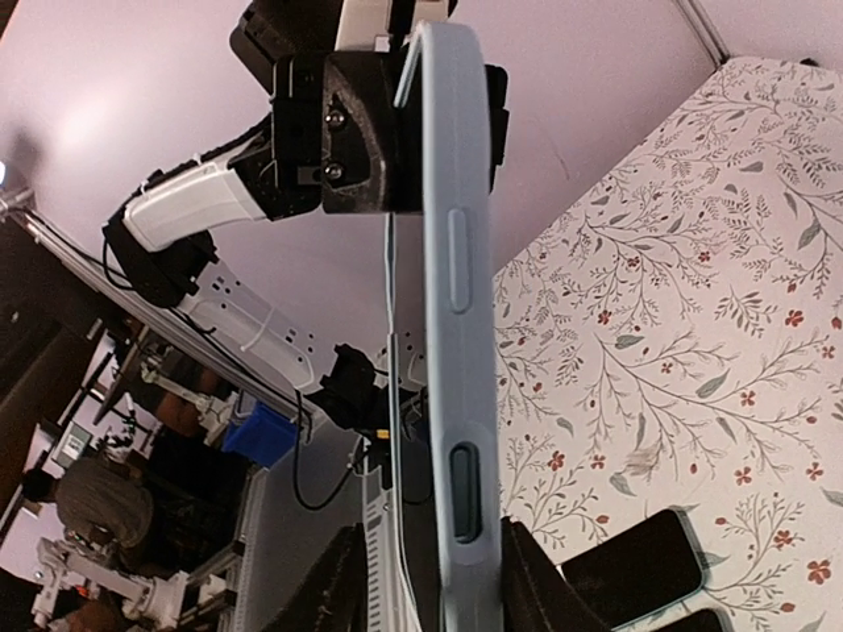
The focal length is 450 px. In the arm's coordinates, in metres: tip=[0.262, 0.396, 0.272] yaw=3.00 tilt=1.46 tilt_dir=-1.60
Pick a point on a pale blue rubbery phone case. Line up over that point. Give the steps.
Pale blue rubbery phone case: at (455, 331)
Where the gripper would land: (710, 631)
Error right in the picture: about 0.039 m (as if seen from straight overhead; perspective puts the point's pixel left of the landing spot)
Error up in the picture: about 0.014 m
Picture right, in the arm's axes = (cos(yaw), sin(yaw)) = (cos(3.00), sin(3.00)) = (-0.990, 0.141)
Picture up, in the arm's axes = (-sin(yaw), cos(yaw)) = (-0.141, -0.990)
Move = error right * picture right + error up * picture up = 0.039 * (-0.990, 0.141) + 0.014 * (-0.141, -0.990) = (-0.041, -0.008) m
New position = tip + move = (0.262, 0.396) + (-0.041, -0.008) = (0.221, 0.388) m
Length of the move = sqrt((-0.041)^2 + (-0.008)^2) = 0.042 m
Lined up before moving (within 0.02 m)? 0.042 >= 0.02, so no
